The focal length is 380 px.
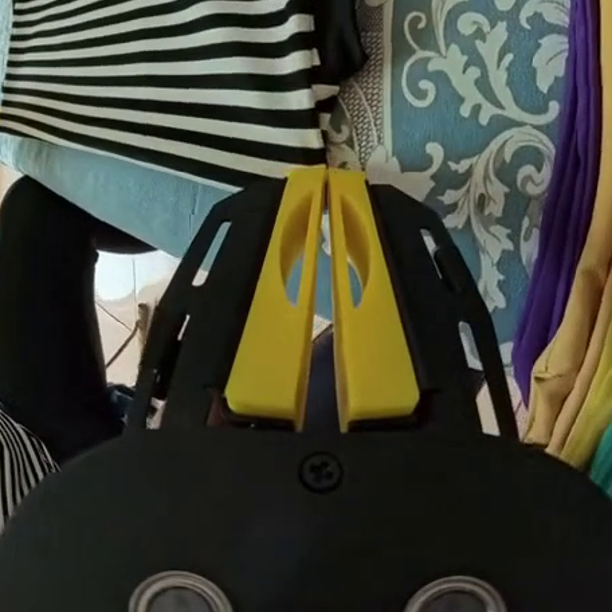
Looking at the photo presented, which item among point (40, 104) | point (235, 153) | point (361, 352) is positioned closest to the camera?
point (361, 352)

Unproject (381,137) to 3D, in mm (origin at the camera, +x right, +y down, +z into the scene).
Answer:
(42, -90, 187)

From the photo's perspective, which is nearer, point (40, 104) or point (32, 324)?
point (40, 104)

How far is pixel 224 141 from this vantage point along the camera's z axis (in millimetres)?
223

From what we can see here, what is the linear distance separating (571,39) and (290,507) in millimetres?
200

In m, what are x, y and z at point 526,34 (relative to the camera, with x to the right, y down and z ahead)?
(0.110, -0.124, 0.128)

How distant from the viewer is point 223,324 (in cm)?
7.8

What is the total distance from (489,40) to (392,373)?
172mm

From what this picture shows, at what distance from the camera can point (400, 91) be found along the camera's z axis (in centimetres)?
17.2

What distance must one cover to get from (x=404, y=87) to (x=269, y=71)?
82 mm

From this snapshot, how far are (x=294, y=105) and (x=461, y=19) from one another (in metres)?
0.104

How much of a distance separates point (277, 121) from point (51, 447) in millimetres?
505

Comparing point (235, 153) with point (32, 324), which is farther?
point (32, 324)

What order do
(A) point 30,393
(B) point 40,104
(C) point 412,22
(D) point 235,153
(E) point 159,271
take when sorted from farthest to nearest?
(E) point 159,271 > (A) point 30,393 > (B) point 40,104 > (D) point 235,153 > (C) point 412,22

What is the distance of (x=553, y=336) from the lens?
0.161 m

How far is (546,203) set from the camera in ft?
0.502

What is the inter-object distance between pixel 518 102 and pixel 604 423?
15.1 centimetres

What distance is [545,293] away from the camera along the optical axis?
163 mm

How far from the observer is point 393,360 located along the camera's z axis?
0.239ft

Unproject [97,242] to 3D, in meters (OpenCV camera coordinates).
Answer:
(-0.333, -0.082, 0.546)

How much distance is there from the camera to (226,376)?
71 mm

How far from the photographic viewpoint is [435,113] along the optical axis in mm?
167
